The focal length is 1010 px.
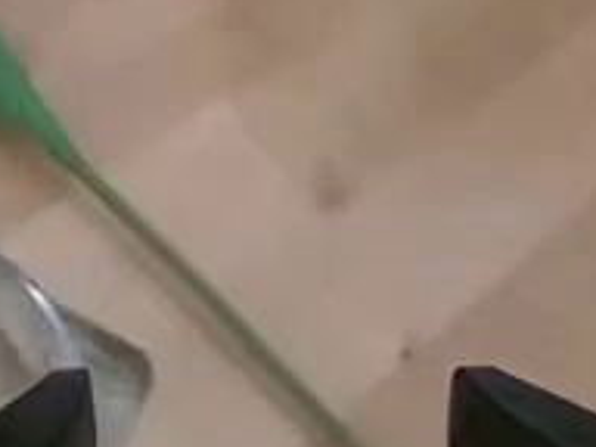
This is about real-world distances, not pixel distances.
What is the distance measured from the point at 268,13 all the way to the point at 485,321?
0.116 meters

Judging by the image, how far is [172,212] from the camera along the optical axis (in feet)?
0.935

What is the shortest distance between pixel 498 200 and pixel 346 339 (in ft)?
0.243

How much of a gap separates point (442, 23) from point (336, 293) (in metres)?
0.106

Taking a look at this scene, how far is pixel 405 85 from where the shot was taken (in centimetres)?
33.1

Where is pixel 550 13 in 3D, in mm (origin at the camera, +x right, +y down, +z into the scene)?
(87, -73, 366)

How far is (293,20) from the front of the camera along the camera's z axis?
323 mm

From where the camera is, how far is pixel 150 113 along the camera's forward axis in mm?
292

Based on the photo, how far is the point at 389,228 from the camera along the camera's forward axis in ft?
1.022

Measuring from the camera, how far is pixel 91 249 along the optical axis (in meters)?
0.272

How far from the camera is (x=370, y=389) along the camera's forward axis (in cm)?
29.1

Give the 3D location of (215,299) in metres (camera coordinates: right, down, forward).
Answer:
(-0.024, 0.021, 0.280)

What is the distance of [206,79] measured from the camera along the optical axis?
0.995 feet

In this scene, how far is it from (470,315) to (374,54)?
88 millimetres

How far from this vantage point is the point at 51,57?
28.6 centimetres

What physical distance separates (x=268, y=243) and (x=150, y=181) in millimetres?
39

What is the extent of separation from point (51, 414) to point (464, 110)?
0.867ft

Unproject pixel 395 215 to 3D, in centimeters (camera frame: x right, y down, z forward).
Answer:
(2.9, -0.2, 31.4)
